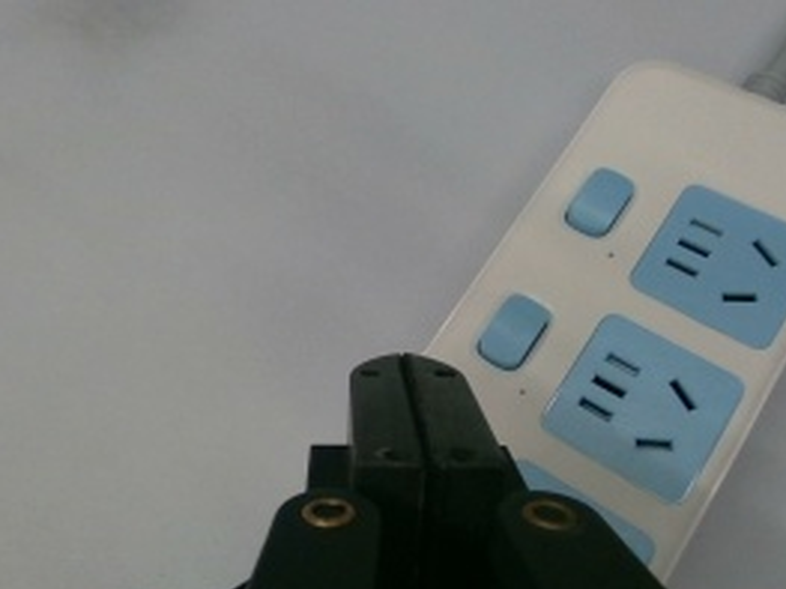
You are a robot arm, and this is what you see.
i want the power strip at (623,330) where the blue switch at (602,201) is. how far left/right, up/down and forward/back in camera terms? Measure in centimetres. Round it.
left by 0 centimeters, then up by 3 centimeters, then forward by 1 centimeter
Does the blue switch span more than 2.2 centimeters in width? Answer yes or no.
no
